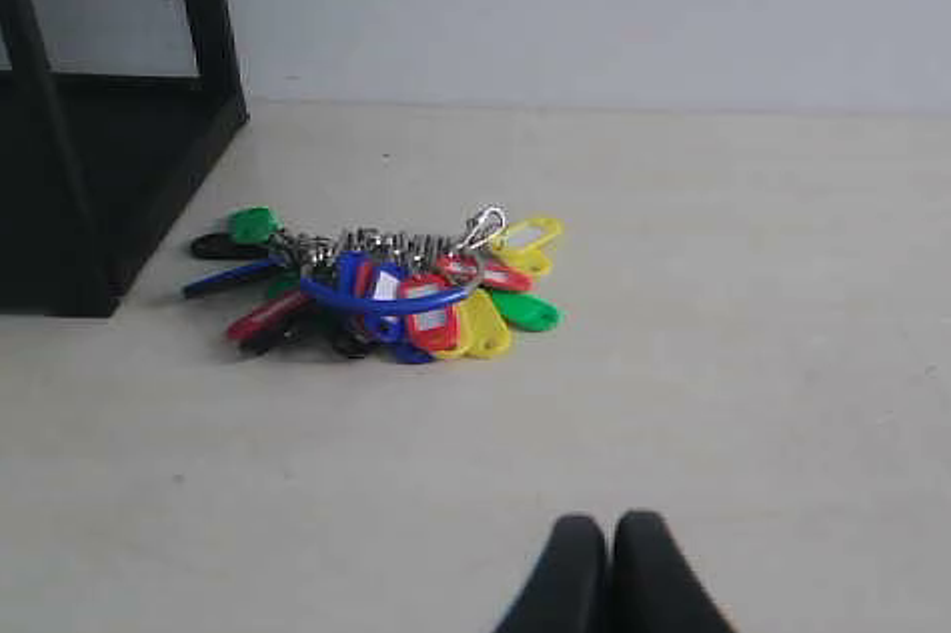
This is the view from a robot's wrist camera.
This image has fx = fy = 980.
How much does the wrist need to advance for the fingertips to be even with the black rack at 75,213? Estimated 0.313 meters.
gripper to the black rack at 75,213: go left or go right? Left!
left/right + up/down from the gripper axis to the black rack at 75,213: It's 0.226 meters left and 0.032 meters down in the gripper's frame.
